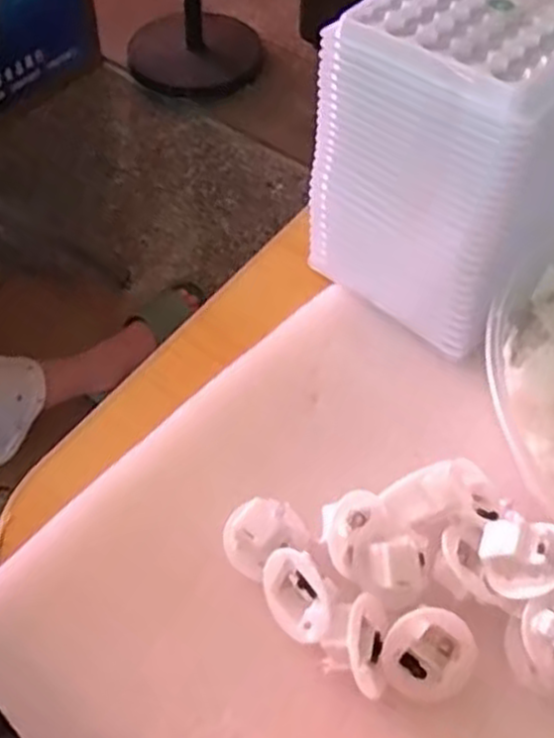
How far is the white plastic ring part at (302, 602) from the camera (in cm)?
28.4
